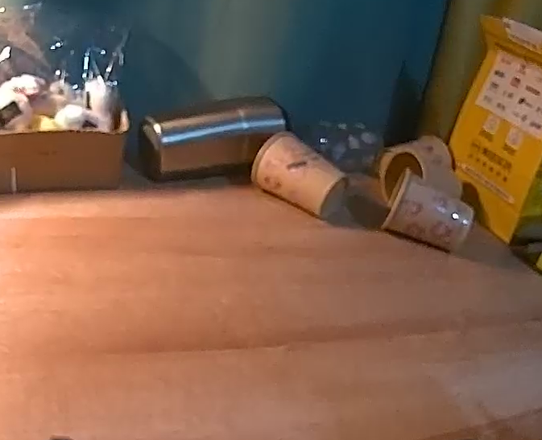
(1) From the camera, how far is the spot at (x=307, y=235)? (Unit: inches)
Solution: 18.8 inches or so.
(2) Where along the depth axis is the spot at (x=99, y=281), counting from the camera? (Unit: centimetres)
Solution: Looks like 34.9 centimetres.
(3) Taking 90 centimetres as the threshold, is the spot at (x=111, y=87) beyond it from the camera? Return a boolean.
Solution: False
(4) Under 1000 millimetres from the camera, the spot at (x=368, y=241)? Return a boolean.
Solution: True
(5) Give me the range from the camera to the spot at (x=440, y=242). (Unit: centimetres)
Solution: About 48.9 centimetres.
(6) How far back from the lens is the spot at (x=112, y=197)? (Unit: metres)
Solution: It's about 0.469 metres away.
